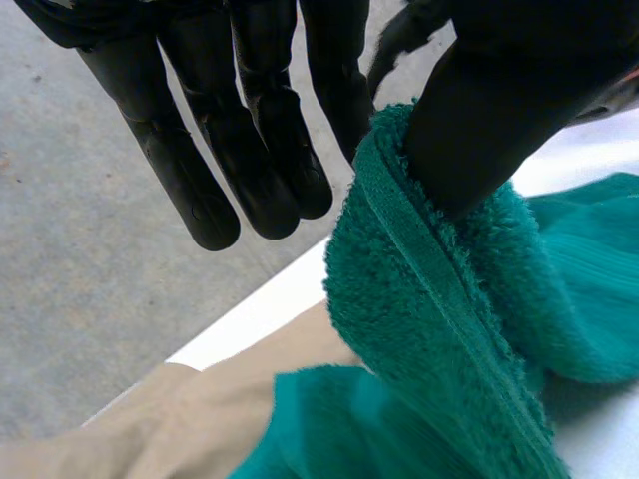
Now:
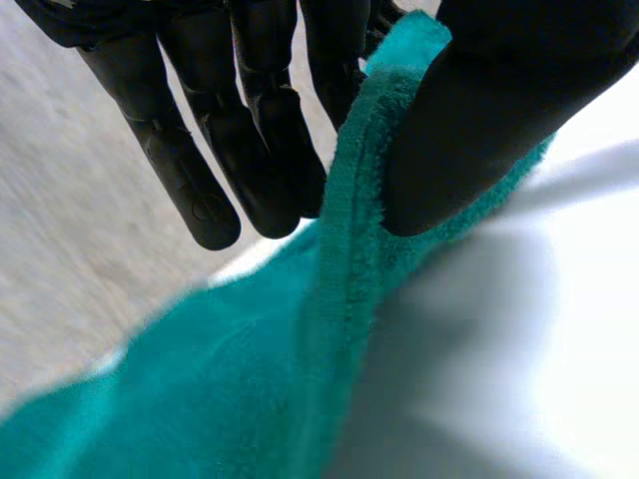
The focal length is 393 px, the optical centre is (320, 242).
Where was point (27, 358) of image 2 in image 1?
[201, 289]
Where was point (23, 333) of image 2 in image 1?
[198, 270]
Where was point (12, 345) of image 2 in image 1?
[192, 279]
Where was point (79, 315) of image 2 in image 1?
[235, 258]
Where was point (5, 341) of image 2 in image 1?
[187, 276]
